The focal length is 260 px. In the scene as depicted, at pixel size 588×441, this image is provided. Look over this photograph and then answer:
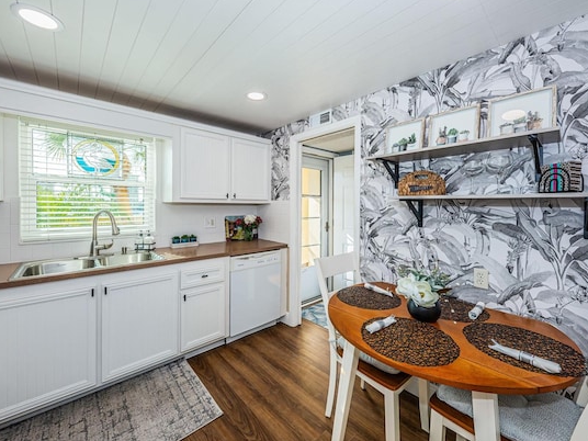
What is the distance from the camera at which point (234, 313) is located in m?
2.61

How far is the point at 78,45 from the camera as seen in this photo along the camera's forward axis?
60.8 inches

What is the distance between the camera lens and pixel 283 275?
10.0 feet

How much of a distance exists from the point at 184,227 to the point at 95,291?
45.9 inches

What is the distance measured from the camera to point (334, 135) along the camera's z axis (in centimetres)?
270

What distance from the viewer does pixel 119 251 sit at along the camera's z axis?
8.02ft

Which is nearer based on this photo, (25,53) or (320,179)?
(25,53)

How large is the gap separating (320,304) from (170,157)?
2.74 m

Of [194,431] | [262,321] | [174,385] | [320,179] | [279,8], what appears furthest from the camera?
[320,179]

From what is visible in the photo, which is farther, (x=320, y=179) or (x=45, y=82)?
(x=320, y=179)

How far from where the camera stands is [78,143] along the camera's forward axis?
223cm

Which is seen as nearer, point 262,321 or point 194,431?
point 194,431

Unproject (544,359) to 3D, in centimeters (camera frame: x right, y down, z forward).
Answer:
(95, 52, 102)

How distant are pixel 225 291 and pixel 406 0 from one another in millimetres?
2482

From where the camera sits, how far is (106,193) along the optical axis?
2407mm

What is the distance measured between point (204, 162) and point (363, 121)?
1.61 meters

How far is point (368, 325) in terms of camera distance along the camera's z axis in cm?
127

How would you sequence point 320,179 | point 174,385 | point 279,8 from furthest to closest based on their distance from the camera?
point 320,179
point 174,385
point 279,8

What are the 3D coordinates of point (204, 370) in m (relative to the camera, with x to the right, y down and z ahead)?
(-0.76, 1.26, 2.20)

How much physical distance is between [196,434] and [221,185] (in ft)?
6.88

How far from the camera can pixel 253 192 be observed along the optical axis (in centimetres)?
313

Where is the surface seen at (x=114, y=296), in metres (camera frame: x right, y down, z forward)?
(-1.32, 0.56, 1.89)

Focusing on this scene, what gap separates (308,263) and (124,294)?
7.98 ft
